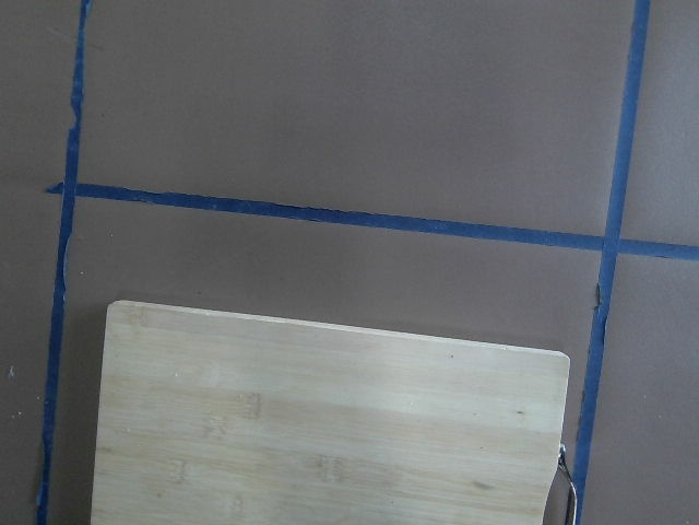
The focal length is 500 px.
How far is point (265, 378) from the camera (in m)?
0.364
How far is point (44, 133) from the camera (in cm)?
38.5
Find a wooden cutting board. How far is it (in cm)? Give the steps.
Location: (251, 420)
Edge pixels: (100, 412), (557, 450)
Apparent span = √((557 − 100)² + (450 − 412)²) = 459 px
Actual span ≈ 33.0 cm
Depth = focal length × actual span / apparent span = 500 × 33.0 / 459 = 35.9 cm
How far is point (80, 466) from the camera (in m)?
0.390
